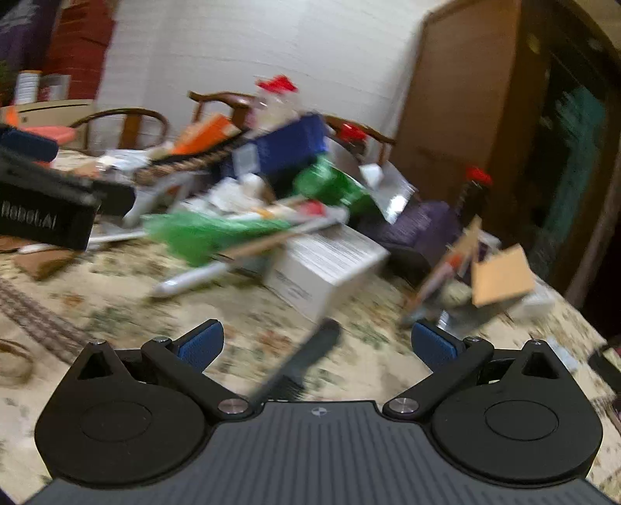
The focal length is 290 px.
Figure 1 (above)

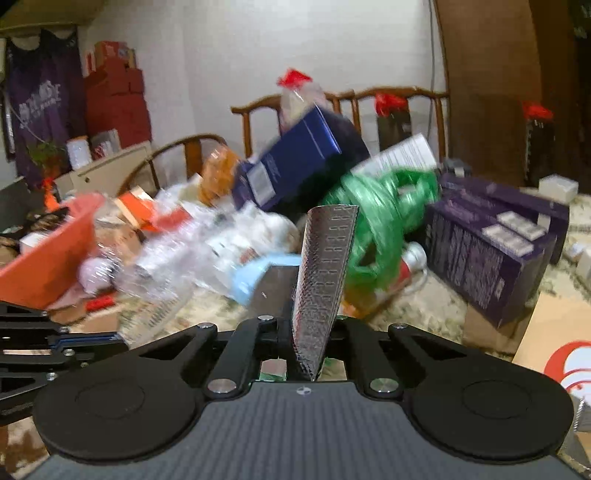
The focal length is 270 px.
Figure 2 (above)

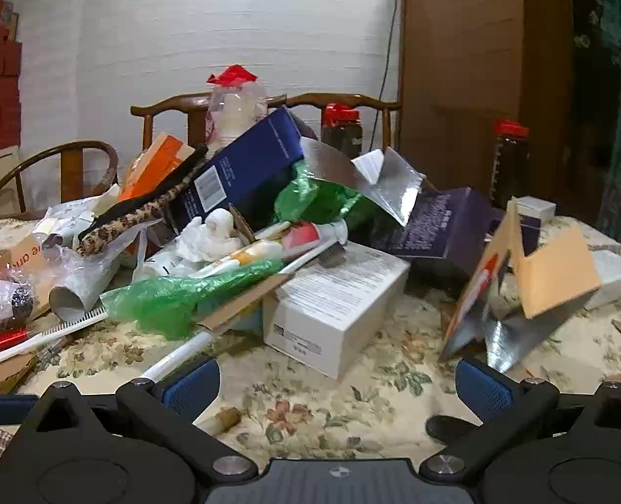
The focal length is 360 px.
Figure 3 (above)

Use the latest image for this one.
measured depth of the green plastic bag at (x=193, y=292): 23 centimetres
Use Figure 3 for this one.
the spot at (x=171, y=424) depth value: 7 centimetres
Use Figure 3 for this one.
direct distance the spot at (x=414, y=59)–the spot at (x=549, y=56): 69 centimetres
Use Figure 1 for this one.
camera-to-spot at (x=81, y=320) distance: 15 centimetres
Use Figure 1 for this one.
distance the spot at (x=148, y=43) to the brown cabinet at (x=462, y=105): 162 centimetres
